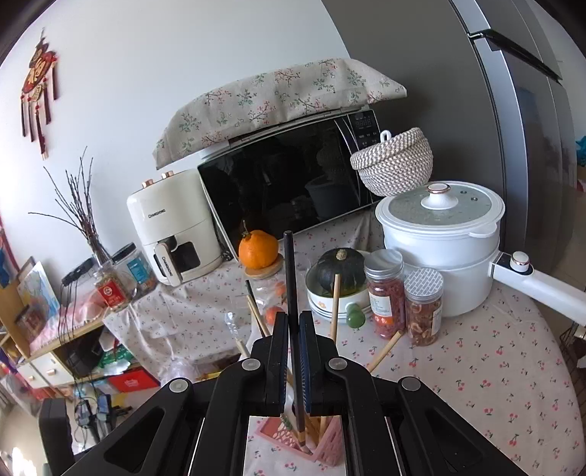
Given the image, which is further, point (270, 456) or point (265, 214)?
point (265, 214)

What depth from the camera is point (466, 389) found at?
0.207m

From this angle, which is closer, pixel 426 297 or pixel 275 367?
pixel 275 367

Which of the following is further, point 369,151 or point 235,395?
point 369,151

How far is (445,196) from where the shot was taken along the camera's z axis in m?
0.321

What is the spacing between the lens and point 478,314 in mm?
302

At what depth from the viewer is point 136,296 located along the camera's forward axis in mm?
591

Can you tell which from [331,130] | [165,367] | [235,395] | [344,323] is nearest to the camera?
[235,395]

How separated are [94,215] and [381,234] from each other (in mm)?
1067

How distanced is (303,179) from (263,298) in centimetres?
28.3

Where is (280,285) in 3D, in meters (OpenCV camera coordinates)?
(-0.025, 0.095, 0.470)

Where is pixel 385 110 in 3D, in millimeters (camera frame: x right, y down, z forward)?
(320, -457, 698)

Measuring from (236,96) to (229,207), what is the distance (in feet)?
0.831

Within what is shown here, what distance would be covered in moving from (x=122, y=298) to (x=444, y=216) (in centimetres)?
83.2

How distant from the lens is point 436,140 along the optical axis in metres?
0.541

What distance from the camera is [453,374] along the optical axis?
0.237 meters

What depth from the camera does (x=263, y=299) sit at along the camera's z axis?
0.462 meters

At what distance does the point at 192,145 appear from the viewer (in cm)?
41.6

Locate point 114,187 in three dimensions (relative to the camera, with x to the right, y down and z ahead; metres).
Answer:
(-0.684, -0.211, 0.700)

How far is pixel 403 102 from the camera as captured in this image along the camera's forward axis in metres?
0.591

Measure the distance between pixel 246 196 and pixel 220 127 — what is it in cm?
16.7

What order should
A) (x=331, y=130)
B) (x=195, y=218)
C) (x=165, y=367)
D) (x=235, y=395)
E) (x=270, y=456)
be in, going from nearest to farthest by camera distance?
(x=235, y=395), (x=270, y=456), (x=331, y=130), (x=195, y=218), (x=165, y=367)

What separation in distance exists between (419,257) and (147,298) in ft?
2.272
